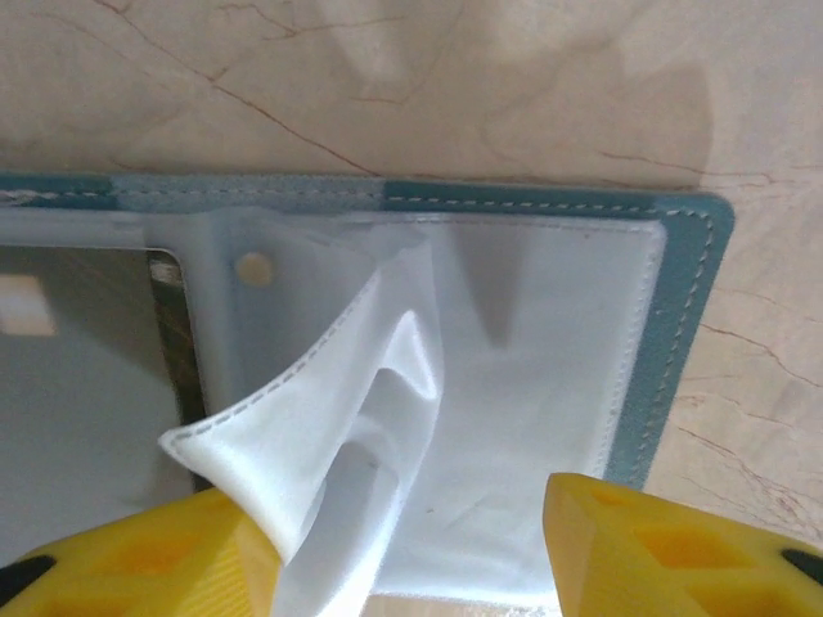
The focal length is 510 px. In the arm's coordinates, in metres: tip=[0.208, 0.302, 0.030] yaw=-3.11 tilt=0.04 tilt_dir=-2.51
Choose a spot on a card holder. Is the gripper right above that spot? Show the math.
Card holder: at (675, 321)
Spot straight below the gripper: (410, 452)
Offset right in the image: about 0.053 m
Offset up in the image: about 0.026 m
Image right, in the arm's axes = (cos(yaw), sin(yaw)) = (cos(-3.11), sin(-3.11)) = (-1.000, -0.032)
Image up, in the arm's axes = (-sin(yaw), cos(yaw)) = (0.032, -1.000)
Move = offset right * image right + offset up * image up = 0.053 * (-1.000, -0.032) + 0.026 * (0.032, -1.000) = (-0.052, -0.028) m
Goal = tip + move = (0.208, 0.302) + (-0.052, -0.028) = (0.156, 0.274) m
Distance to move = sqrt((-0.052)^2 + (-0.028)^2) = 0.059 m
Lined up (within 0.02 m)? 0.059 >= 0.02, so no
